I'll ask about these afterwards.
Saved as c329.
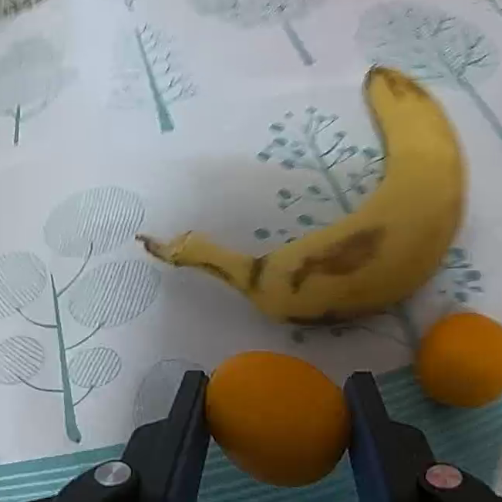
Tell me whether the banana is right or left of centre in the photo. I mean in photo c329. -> right
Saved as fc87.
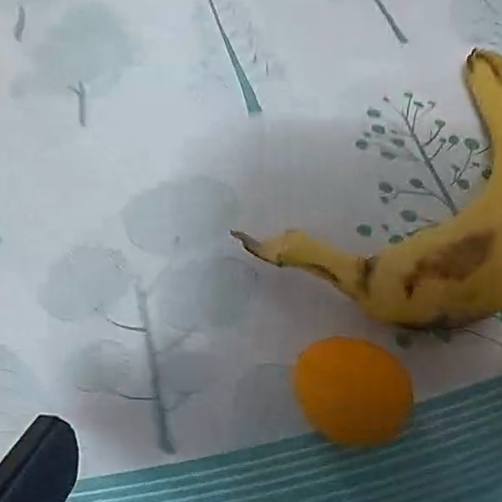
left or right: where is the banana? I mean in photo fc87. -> right
